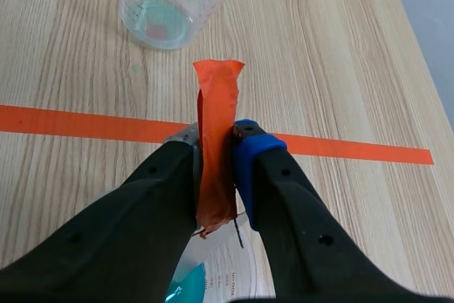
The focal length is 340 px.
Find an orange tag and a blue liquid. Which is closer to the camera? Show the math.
Orange tag: pixel (216, 105), depth: about 11.7 cm
Blue liquid: pixel (185, 295), depth: about 21.1 cm
Comparison: 11.7 < 21.1
Closer: orange tag
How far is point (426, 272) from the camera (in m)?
0.34
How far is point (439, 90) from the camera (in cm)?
97.7
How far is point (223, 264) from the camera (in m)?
0.25
